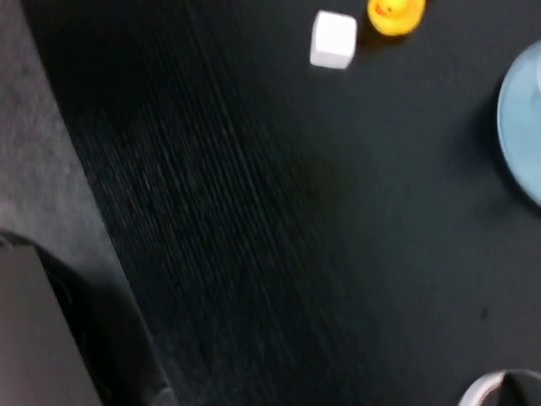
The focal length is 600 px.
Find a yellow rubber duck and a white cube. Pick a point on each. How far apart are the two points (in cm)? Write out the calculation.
Yellow rubber duck: pixel (395, 17), depth ≈ 57.0 cm
White cube: pixel (335, 34), depth ≈ 55.2 cm
Difference across the image ≈ 6.1 cm
Depth difference = 57.0 - 55.2 = 1.8 cm
Straight-line distance = √(difference across the image² + depth difference²) = √(6.1² + 1.8²) = 6.4 cm
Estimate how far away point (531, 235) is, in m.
0.568
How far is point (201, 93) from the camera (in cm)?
53.9
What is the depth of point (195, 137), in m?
0.531
